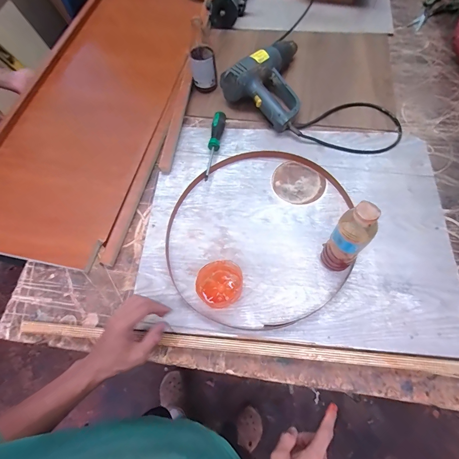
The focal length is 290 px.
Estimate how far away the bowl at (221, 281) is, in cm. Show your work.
Edges: (220, 260), (220, 308)
Real size across the line of sight ≈ 8.9 cm
Apparent size = 308 − 260 = 48 px
Distance from the camera = focal length × real size ÷ apparent size = 290 × 8.9 ÷ 48 = 53.8 cm
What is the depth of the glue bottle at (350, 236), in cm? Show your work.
Edges: (374, 204), (327, 268)
Real size across the line of sight ≈ 13.0 cm
Apparent size = √((374 − 327)² + (268 − 204)²) = 79 px
Distance from the camera = focal length × real size ÷ apparent size = 290 × 13.0 ÷ 79 = 47.7 cm
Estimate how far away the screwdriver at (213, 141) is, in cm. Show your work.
Edges: (221, 111), (204, 180)
Real size across the line of sight ≈ 16.4 cm
Apparent size = √((221 − 204)² + (180 − 111)²) = 71 px
Distance from the camera = focal length × real size ÷ apparent size = 290 × 16.4 ÷ 71 = 67.0 cm
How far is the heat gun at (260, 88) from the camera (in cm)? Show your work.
Edges: (282, 40), (281, 132)
Real size across the line of sight ≈ 23.0 cm
Apparent size = √((282 − 281)² + (132 − 40)²) = 92 px
Distance from the camera = focal length × real size ÷ apparent size = 290 × 23.0 ÷ 92 = 72.5 cm
